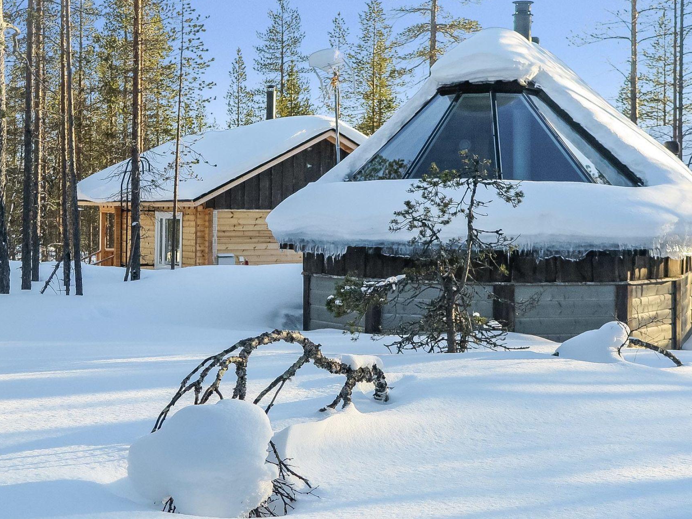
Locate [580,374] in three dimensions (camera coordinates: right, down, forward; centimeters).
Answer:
(137, 67, 417)

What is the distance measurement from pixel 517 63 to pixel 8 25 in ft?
22.8

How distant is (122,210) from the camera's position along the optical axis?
19.7 metres

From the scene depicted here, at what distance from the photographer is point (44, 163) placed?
65.4 ft

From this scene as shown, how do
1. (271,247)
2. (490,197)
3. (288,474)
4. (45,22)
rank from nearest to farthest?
1. (288,474)
2. (490,197)
3. (45,22)
4. (271,247)

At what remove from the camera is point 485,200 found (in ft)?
26.8

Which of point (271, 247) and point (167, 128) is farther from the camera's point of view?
point (167, 128)

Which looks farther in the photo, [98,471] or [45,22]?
[45,22]

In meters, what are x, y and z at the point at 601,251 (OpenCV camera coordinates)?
(2.93, -0.09, 8.24)

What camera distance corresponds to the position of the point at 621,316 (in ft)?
27.5

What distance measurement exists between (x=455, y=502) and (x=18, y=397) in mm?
2730

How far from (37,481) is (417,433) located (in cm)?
153

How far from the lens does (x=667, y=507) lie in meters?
2.36

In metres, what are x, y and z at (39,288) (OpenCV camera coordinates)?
(-5.73, 0.54, 13.43)

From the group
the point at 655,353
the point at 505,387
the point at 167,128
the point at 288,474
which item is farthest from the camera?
the point at 167,128

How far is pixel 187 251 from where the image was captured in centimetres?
2034

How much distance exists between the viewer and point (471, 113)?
9817mm

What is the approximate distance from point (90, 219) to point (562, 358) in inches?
1360

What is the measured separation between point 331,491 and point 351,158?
8.27 meters

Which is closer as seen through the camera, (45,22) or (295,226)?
(295,226)

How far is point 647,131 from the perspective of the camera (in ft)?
93.8

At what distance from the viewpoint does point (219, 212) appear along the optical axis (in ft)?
66.2

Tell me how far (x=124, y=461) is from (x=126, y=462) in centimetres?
1
